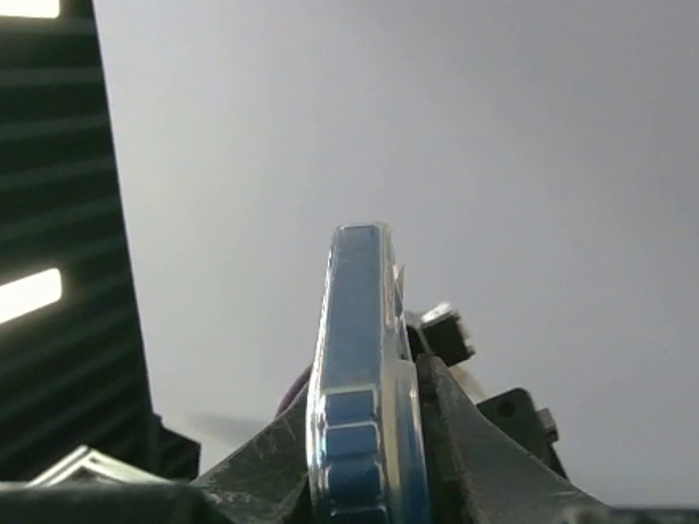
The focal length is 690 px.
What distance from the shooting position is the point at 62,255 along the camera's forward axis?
8.402 ft

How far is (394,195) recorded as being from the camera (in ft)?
2.350

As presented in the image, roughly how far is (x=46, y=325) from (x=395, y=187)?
217.0 cm

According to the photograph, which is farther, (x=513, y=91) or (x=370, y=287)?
(x=513, y=91)

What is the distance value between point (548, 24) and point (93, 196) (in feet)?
7.683

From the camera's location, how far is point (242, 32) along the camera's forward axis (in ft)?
2.420

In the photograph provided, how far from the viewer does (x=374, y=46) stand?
2.175ft

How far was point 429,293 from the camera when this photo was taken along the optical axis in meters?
0.741

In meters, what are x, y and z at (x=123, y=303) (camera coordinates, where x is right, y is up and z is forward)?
(-0.900, -0.167, 2.822)

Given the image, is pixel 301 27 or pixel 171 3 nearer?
pixel 301 27

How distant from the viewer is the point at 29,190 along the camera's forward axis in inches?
95.04

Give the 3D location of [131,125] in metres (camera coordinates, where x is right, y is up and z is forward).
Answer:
(-0.269, 0.169, 0.880)

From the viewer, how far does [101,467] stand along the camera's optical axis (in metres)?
0.981

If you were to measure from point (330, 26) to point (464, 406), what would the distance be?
0.609 meters

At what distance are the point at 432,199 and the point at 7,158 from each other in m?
2.048

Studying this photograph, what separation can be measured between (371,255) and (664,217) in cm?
53.5

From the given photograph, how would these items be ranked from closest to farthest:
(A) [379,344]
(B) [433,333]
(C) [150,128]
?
(A) [379,344]
(B) [433,333]
(C) [150,128]

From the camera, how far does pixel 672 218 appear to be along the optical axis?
1.890 ft

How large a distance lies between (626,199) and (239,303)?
0.506 m

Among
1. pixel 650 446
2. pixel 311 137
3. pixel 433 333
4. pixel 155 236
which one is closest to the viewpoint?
pixel 433 333

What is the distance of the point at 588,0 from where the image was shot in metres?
0.552

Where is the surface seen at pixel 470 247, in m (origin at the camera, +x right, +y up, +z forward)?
(0.123, 0.014, 0.692)

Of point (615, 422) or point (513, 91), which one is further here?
point (615, 422)
